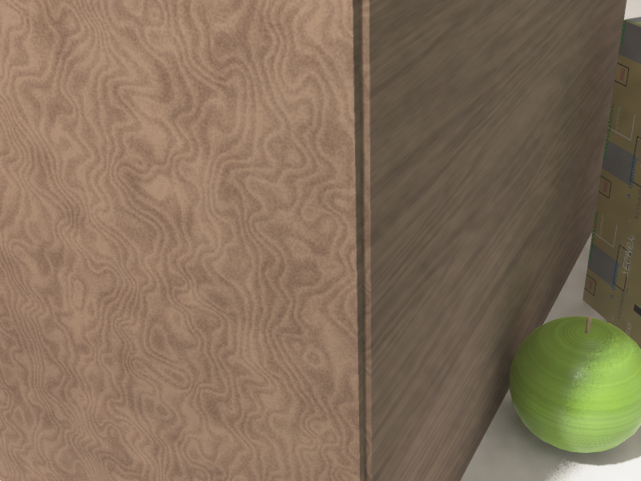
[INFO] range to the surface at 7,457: 485 mm
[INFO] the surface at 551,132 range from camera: 503 mm
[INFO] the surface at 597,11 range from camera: 544 mm
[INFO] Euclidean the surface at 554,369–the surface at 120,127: 279 mm
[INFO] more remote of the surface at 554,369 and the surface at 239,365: the surface at 554,369
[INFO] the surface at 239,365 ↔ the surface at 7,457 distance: 209 mm
